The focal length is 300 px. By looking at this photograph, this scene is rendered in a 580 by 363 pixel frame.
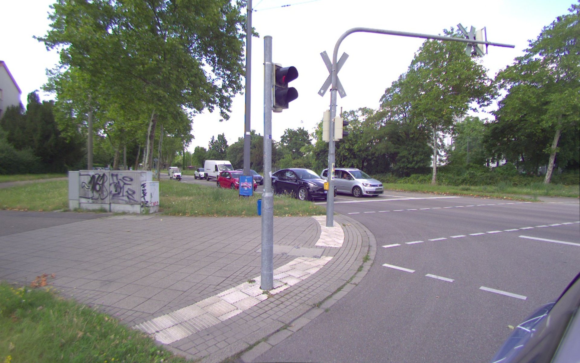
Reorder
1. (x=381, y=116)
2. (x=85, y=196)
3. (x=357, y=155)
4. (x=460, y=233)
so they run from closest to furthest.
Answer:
(x=460, y=233) → (x=85, y=196) → (x=381, y=116) → (x=357, y=155)

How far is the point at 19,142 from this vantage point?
126ft

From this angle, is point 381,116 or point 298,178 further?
point 381,116

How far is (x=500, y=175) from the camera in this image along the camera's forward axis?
98.7ft

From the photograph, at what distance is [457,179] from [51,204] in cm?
3422

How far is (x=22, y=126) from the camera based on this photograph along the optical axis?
4005 cm

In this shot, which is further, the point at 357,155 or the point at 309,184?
the point at 357,155

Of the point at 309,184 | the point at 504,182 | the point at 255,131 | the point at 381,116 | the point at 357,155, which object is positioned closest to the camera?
the point at 309,184

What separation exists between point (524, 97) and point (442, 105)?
608cm

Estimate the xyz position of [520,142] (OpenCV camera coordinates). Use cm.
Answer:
(2428, -350, 3113)

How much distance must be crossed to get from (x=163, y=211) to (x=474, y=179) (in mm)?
31193

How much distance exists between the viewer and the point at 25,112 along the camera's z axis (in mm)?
41937

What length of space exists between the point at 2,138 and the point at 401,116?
4861 centimetres

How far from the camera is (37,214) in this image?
9.67 metres

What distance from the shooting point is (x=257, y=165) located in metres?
73.2

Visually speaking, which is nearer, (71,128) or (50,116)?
(71,128)

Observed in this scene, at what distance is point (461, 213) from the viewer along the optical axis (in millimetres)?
10672

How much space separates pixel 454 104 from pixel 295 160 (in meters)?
48.4

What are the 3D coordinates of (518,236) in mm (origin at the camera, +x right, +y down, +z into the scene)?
(5426, 1302, 7012)

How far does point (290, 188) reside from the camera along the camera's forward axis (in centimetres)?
1608

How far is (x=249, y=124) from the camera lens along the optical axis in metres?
13.6

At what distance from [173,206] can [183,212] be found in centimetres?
80

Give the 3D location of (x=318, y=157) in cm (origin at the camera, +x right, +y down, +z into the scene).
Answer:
(459, -283, 4286)
